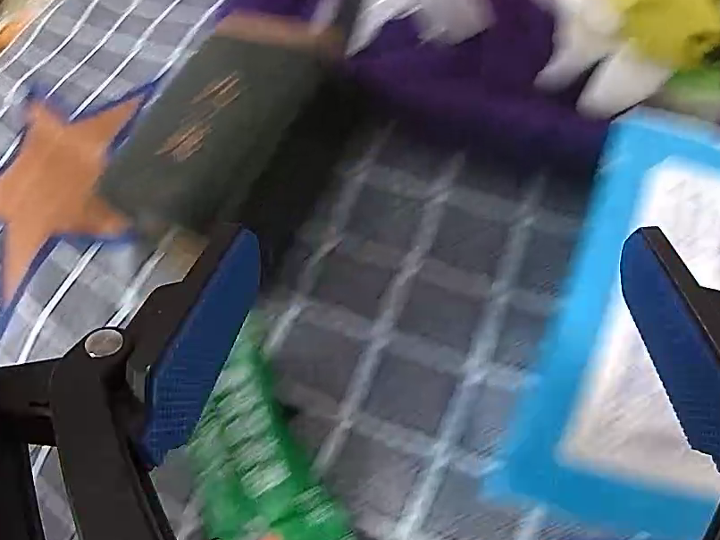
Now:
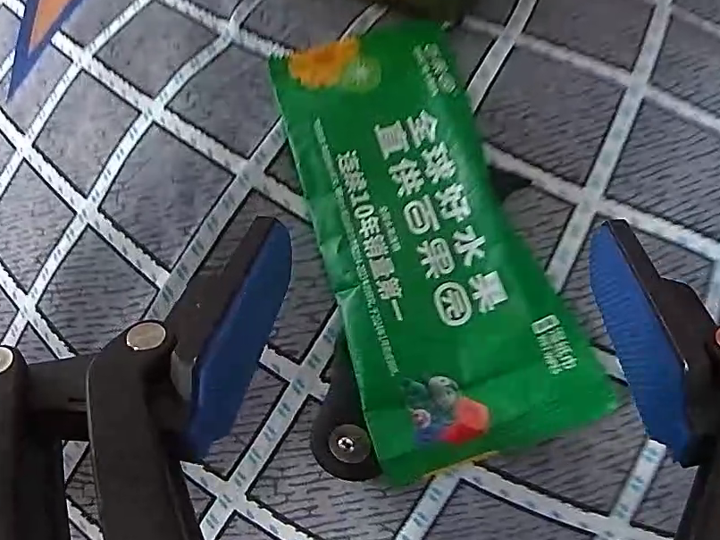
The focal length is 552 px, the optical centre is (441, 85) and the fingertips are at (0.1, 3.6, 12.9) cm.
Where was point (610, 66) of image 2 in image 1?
[368, 318]
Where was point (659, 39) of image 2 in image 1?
[406, 293]
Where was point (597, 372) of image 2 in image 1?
[338, 525]
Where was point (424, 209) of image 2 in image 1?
[237, 428]
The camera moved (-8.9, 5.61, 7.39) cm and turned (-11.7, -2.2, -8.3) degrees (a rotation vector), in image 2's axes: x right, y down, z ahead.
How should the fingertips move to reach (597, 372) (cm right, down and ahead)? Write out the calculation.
In image 1: (338, 525)
Lens distortion: too large to triangulate
Depth: about 11.3 cm
Right of the camera: about 3.6 cm
Down from the camera: about 6.7 cm
From the fingertips = (right, down, depth) - fingertips = (3.6, 6.7, 11.3) - (0.1, 3.6, 12.9) = (3.5, 3.1, -1.6) cm
If I closed now, would that point be between the fingertips? no
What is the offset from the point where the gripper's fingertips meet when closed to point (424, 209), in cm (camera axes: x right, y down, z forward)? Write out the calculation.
In image 1: (237, 428)
Lens distortion: too large to triangulate
Depth: about 13.8 cm
Right of the camera = (x - centre x) * depth / focal length = (424 - 441) * 13.8 / 552 = -0.4 cm
Down from the camera = (y - centre y) * depth / focal length = (209 - 85) * 13.8 / 552 = 3.1 cm
From the fingertips = (right, down, depth) - fingertips = (-0.4, 3.1, 13.8) - (0.1, 3.6, 12.9) = (-0.5, -0.5, 0.9) cm
If I closed now, would that point be between the fingertips? maybe
